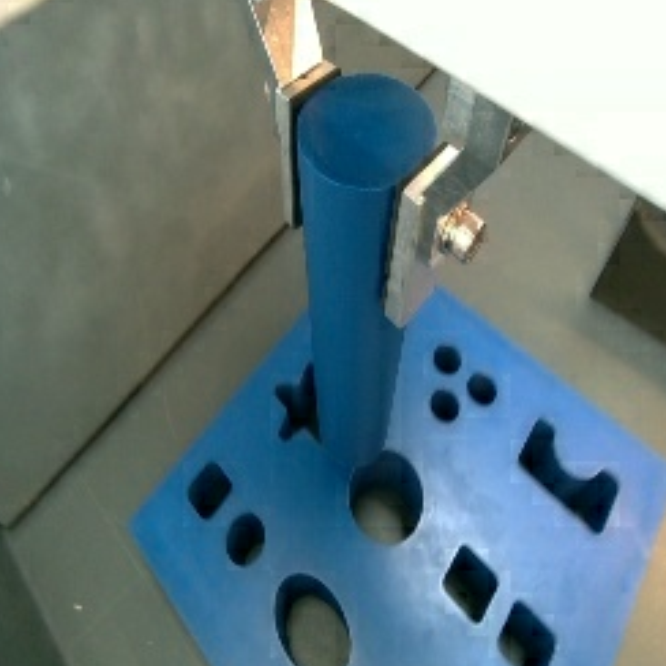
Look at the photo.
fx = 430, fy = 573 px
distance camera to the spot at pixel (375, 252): 5.1 inches.
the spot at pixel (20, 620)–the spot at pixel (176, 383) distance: 5.9 inches.
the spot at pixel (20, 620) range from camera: 10.2 inches.
